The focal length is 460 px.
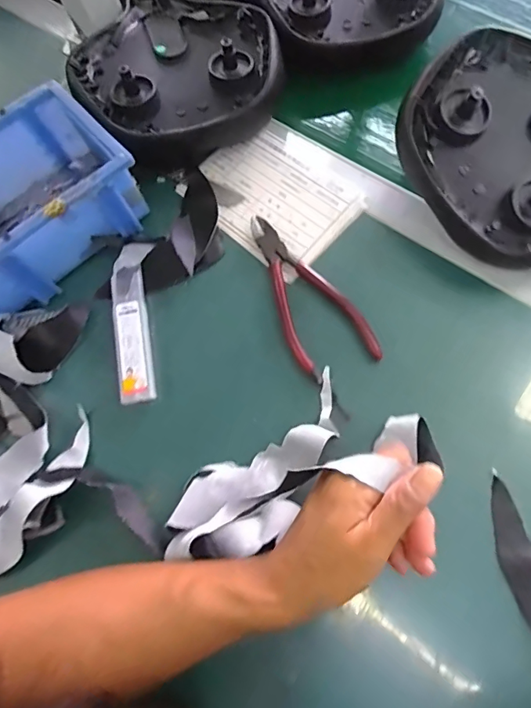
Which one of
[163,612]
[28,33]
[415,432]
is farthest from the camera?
[28,33]

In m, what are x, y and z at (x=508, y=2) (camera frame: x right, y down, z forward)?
(0.270, -0.392, 0.469)

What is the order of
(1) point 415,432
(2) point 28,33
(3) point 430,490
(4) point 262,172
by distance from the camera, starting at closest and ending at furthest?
(3) point 430,490 < (1) point 415,432 < (4) point 262,172 < (2) point 28,33

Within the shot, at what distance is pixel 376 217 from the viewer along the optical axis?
0.397 m

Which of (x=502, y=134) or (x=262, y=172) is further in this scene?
(x=262, y=172)

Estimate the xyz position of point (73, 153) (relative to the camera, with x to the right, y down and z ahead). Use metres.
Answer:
(-0.185, -0.196, 0.449)

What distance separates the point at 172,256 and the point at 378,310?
19.3 cm

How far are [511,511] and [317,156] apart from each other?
1.103ft

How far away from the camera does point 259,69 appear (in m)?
0.406

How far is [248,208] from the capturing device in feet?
1.355

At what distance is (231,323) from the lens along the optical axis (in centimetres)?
38.8

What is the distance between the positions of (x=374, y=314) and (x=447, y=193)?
0.420ft

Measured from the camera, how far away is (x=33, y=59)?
882mm

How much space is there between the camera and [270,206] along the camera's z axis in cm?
41.2

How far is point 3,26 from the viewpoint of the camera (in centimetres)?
77.9

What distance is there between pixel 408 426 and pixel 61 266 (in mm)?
310

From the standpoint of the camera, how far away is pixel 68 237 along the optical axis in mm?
378

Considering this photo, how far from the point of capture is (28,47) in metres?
0.850

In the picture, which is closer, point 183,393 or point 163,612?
point 163,612

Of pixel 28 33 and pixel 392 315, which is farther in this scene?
pixel 28 33

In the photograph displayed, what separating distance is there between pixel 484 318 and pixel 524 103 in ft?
0.582

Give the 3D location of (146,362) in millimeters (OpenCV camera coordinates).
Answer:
(-92, 6, 369)

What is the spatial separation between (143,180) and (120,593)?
0.340 metres
